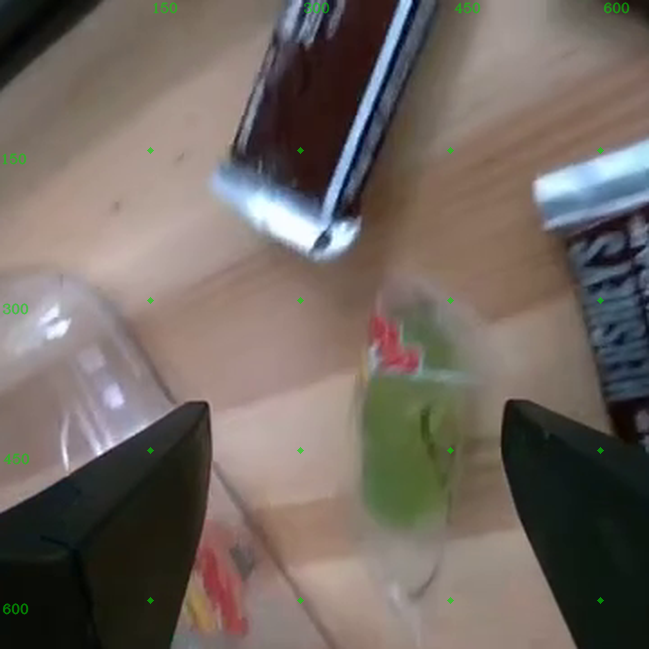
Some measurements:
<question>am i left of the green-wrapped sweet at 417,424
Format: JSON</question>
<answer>{"answer": true}</answer>
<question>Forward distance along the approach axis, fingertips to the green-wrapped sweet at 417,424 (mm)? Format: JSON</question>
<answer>{"answer_mm": 14}</answer>
